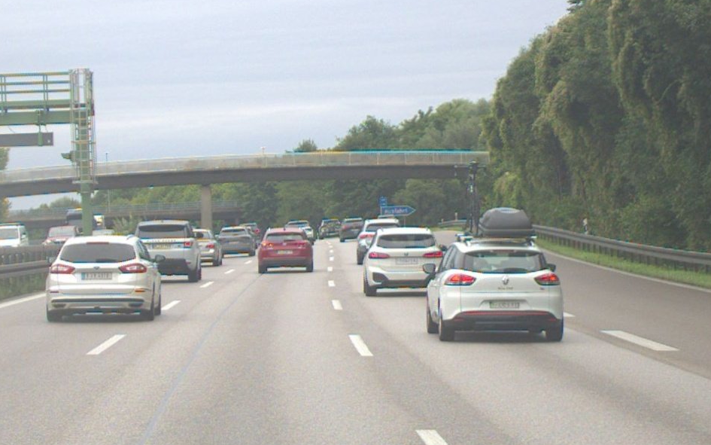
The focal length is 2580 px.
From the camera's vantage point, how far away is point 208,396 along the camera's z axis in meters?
23.5

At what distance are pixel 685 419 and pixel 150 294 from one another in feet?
70.3

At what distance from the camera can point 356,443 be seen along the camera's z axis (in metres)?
18.6

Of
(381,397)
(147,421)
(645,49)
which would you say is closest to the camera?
(147,421)

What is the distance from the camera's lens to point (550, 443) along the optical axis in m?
18.8

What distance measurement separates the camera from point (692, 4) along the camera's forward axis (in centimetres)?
6456

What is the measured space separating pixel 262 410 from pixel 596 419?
284cm

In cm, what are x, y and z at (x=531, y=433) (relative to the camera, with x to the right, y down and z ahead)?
(133, 159, 1960)

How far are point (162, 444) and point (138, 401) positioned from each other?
4.36 metres

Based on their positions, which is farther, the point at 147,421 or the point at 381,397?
the point at 381,397

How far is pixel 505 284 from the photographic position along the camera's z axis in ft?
113

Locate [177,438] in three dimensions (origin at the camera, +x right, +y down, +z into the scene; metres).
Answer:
(-1.31, 1.59, 18.99)

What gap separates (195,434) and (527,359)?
37.6 ft

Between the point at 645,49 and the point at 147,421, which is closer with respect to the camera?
the point at 147,421

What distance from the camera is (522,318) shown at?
3416 centimetres

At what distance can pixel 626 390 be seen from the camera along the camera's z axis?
24.7 metres

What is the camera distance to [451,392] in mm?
24341

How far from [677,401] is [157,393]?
15.7 ft

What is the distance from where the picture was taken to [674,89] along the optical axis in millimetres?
78552

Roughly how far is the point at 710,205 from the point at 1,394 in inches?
2222

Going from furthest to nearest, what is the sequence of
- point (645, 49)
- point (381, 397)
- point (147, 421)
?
point (645, 49) > point (381, 397) > point (147, 421)

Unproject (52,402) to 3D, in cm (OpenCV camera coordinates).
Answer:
(-268, 158, 2266)
